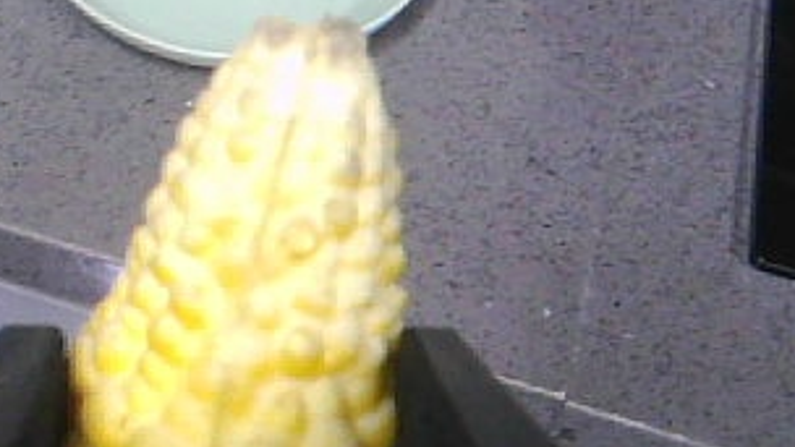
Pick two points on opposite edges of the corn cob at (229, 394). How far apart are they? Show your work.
Physical span ≈ 2.6 cm
Edges: (74, 394), (390, 394)
Span in pixels = 390 − 74 = 316 px
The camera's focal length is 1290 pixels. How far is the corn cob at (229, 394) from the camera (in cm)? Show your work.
Depth = focal length × physical span / span in pixels = 1290 × 2.6 / 316 = 10.6 cm
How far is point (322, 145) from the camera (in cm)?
11.0
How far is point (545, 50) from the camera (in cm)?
60.9
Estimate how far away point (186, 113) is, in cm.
57.1
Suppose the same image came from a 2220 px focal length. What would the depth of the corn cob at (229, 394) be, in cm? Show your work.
Depth = focal length × physical span / span in pixels = 2220 × 2.6 / 316 = 18.3 cm
